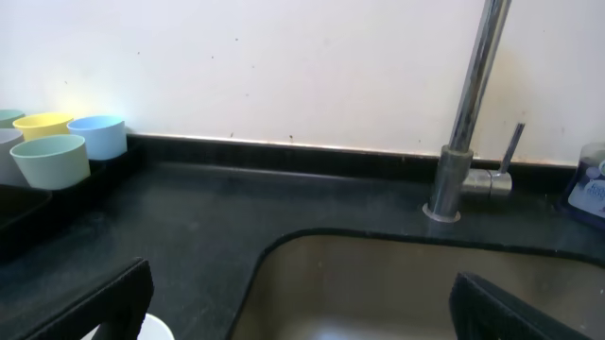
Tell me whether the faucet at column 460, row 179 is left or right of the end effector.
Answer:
right
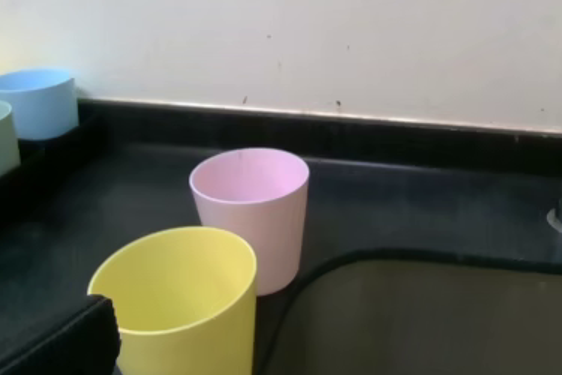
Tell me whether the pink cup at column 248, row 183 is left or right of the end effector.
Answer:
left
